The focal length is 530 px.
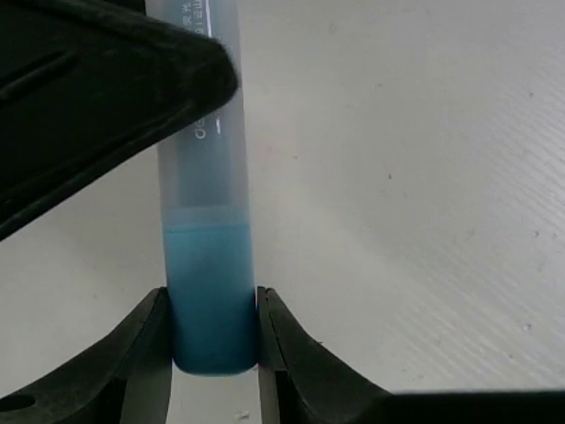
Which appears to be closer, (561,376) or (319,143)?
(561,376)

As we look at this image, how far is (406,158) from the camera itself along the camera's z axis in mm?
251

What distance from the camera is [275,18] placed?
0.278 meters

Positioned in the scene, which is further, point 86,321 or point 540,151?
point 86,321

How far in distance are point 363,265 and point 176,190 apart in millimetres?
142

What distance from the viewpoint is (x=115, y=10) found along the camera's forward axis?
0.104 meters

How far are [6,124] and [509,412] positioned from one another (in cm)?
10.3

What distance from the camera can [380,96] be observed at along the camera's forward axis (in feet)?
0.845

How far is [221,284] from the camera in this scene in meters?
0.132

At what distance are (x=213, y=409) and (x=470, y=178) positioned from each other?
0.559 feet

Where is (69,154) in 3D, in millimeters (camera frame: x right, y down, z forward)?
(-45, -12, 109)

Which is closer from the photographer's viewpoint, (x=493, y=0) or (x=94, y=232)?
(x=493, y=0)

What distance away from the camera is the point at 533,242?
0.760 feet

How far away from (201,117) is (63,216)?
22.7 centimetres

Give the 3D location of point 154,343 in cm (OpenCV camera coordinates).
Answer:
(-2.6, 2.7, 10.6)

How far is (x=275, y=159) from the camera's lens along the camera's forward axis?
0.894 ft

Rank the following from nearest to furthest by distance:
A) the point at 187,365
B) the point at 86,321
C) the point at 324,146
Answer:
the point at 187,365 < the point at 324,146 < the point at 86,321

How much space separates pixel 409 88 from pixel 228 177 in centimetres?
15.0

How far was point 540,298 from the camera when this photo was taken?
0.229 meters

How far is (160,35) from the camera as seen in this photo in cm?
10.8

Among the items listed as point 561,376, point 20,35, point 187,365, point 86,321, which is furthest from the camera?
point 86,321

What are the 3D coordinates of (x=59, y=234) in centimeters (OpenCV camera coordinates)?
(-13.6, 1.4, 31.4)

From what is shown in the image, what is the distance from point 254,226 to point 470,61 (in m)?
0.126
